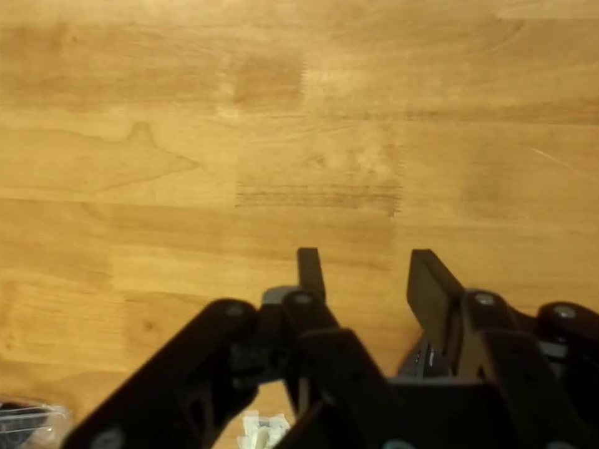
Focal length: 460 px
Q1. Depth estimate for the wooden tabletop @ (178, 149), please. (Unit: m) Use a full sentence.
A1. From the look of it, the wooden tabletop @ (178, 149) is 0.389 m from the camera.

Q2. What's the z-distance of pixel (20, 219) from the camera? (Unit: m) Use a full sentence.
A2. Along the camera's viewing axis, pixel (20, 219) is 0.409 m out.

